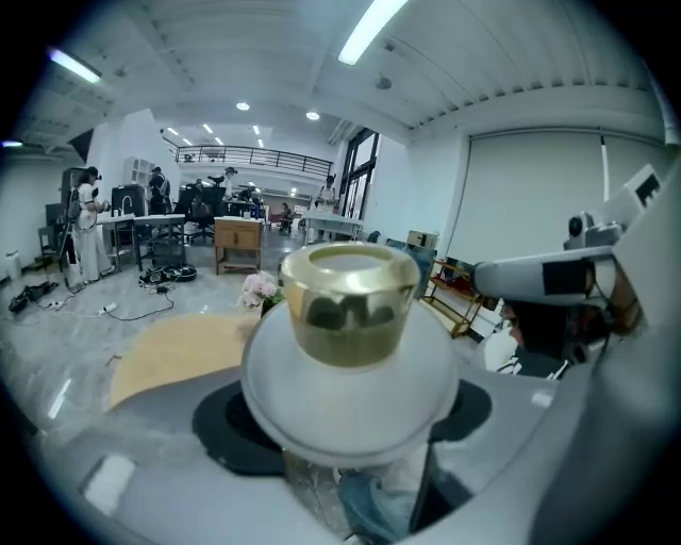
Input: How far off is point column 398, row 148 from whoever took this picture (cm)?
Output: 247.3 centimeters or so.
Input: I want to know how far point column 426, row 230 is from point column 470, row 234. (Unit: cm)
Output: It comes to 61.1 centimeters.
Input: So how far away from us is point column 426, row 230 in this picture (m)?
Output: Somewhere near 2.076 meters.
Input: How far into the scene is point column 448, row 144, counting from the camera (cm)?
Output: 155.9 centimeters.
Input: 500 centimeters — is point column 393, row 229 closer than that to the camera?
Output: yes
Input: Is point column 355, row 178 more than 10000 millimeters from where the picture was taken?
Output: no
